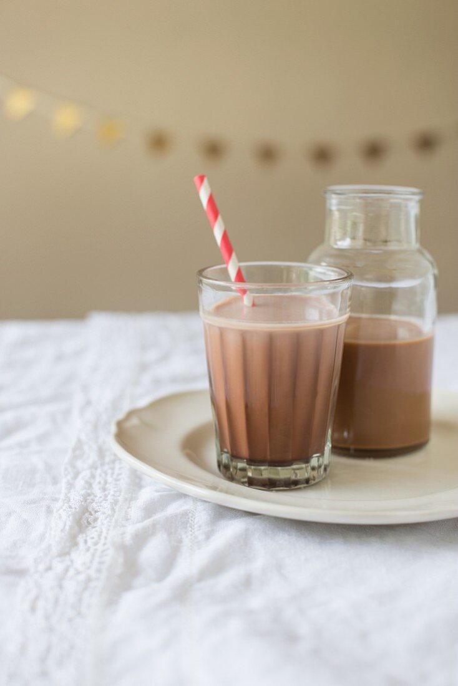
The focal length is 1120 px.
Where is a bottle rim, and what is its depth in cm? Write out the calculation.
Pixel: (374, 191)
Edge pixels: (323, 191), (422, 193)
Size in the image = √((422 - 323)² + (193 - 191)²) = 99 px
Physical size ≈ 5.1 cm
Depth = focal length × physical size / size in the image = 1120 × 5.1 / 99 = 57.7 cm
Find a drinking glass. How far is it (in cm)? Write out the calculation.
Pixel: (273, 369)
Edge pixels: (271, 488), (275, 262)
Size in the image = √((275 - 271)² + (488 - 262)²) = 226 px
Physical size ≈ 10.7 cm
Depth = focal length × physical size / size in the image = 1120 × 10.7 / 226 = 53.0 cm
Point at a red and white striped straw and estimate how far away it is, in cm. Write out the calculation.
Pixel: (221, 236)
Edge pixels: (198, 176), (249, 304)
Size in the image = √((249 - 198)² + (304 - 176)²) = 138 px
Physical size ≈ 6.7 cm
Depth = focal length × physical size / size in the image = 1120 × 6.7 / 138 = 54.4 cm
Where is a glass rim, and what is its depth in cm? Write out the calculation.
Pixel: (273, 285)
Edge pixels: (198, 276), (353, 275)
Size in the image = √((353 - 198)² + (276 - 275)²) = 155 px
Physical size ≈ 7.3 cm
Depth = focal length × physical size / size in the image = 1120 × 7.3 / 155 = 52.7 cm
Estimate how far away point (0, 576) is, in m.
0.441
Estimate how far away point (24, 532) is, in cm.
47.8
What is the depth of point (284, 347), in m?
0.520
